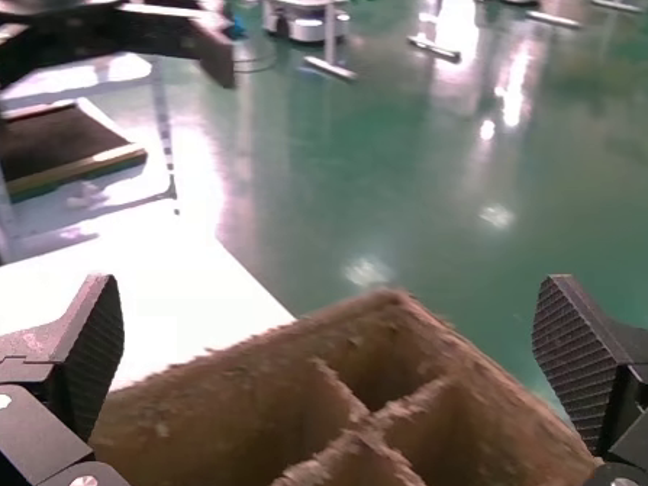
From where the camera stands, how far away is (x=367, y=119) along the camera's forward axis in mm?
3596

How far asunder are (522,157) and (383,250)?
44.82 inches

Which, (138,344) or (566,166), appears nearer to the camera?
(138,344)

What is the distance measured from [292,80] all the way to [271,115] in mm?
582

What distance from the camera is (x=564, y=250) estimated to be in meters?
2.50

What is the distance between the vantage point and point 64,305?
983 millimetres

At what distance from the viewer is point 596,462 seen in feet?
1.36

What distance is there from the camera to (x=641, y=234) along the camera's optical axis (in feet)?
8.60

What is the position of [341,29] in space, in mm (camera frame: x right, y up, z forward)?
(126, 1643, 4917)

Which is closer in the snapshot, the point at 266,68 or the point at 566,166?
the point at 566,166

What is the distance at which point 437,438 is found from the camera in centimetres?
51.0

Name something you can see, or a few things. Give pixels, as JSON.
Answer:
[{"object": "cardboard box", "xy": [321, 434]}]

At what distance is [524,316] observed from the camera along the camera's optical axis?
6.977 feet

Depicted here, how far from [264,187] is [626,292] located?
1527 mm

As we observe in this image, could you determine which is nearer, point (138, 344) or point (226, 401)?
point (226, 401)

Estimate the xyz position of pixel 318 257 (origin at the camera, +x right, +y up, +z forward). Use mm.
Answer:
(-26, -56, 2412)

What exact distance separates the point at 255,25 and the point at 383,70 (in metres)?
1.56

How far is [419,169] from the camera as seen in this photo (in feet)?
10.11
